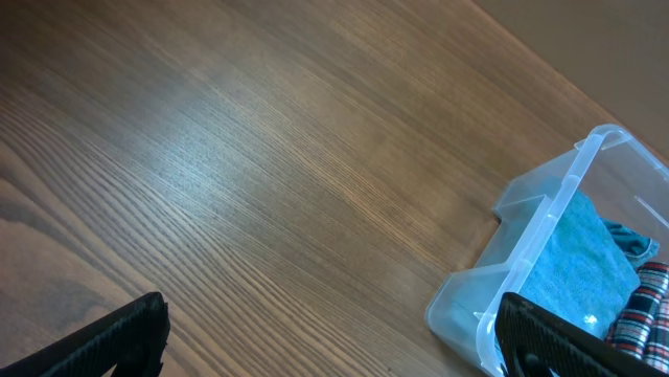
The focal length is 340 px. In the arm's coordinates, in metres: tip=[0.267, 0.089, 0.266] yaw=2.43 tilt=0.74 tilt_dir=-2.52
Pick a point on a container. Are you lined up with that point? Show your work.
Container: at (609, 167)
Spot straight below the gripper: (277, 285)
Offset right in the image ≈ 0.340 m
Offset up in the image ≈ 0.124 m
Image right, in the arm's axes = (cos(yaw), sin(yaw)) = (cos(2.43), sin(2.43)) = (-0.757, 0.653)
Image up, in the arm's axes = (-sin(yaw), cos(yaw)) = (-0.653, -0.757)
Move = offset right × image right + offset up × image up = 0.340 × (-0.757, 0.653) + 0.124 × (-0.653, -0.757) = (-0.338, 0.128) m
Target = tip + move = (0.267, 0.089) + (-0.338, 0.128) = (-0.071, 0.217) m
Distance to move = √((-0.338)² + 0.128²) = 0.361 m
Lined up (within 0.02 m)? 0.361 ≥ 0.02, so no
